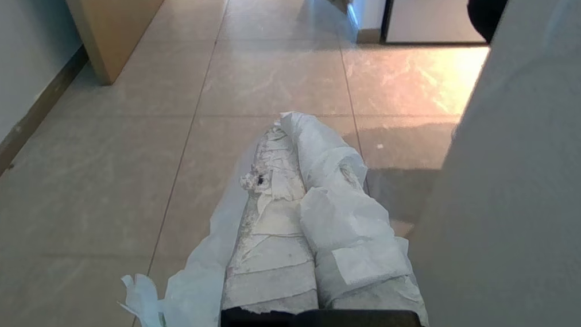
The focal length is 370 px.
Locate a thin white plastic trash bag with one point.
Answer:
(199, 287)

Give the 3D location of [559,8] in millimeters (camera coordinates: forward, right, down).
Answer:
(420, 294, -170)

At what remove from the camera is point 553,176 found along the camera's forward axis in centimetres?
43.7

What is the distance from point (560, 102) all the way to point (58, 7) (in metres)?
1.757

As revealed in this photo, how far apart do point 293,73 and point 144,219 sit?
2.946 feet

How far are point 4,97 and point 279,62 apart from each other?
1.064 m

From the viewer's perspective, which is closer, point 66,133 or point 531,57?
point 531,57

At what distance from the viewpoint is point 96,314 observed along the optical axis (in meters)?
0.864

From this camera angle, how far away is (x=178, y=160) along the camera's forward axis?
1231mm

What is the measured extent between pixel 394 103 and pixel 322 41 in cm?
56.8

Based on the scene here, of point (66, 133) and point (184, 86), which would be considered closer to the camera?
point (66, 133)

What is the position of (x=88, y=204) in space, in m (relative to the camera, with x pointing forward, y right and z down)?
(1.093, -0.616, 0.126)

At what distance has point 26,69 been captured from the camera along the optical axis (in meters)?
1.298

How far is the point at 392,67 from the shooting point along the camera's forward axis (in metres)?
1.646

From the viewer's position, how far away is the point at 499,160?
0.548 m

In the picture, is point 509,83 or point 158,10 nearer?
point 509,83

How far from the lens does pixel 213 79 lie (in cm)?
158.3

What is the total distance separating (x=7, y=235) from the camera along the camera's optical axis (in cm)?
101.1
